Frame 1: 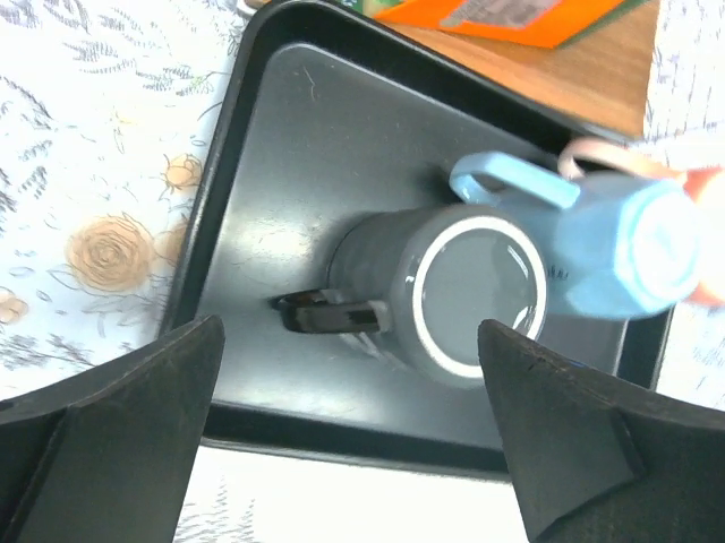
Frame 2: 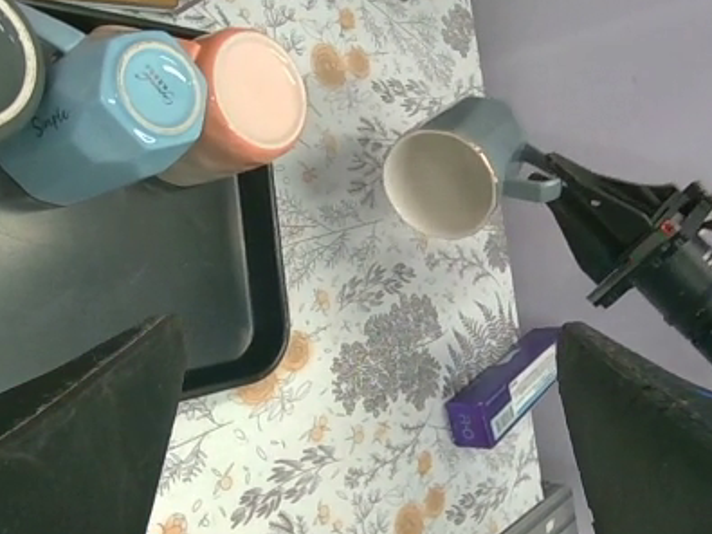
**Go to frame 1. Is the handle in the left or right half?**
right

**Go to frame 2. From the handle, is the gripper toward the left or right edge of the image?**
right

